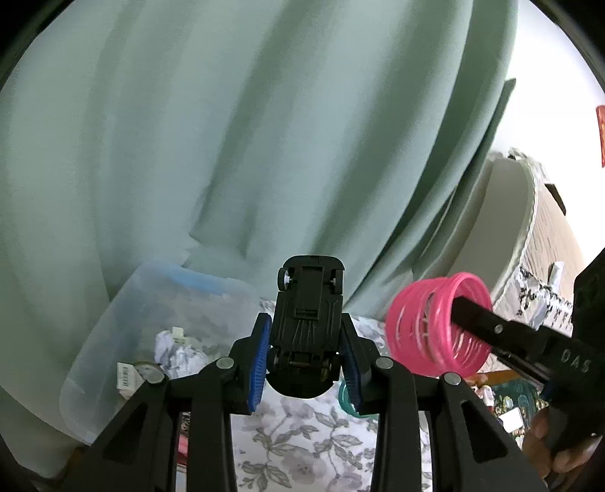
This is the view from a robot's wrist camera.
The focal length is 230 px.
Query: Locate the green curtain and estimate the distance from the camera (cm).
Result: <227, 133>, 35 centimeters
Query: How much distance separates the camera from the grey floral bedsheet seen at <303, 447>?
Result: About 29 centimeters.
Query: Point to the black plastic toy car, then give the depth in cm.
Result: <308, 310>, 11 centimeters
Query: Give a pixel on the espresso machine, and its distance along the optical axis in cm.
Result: Not found.
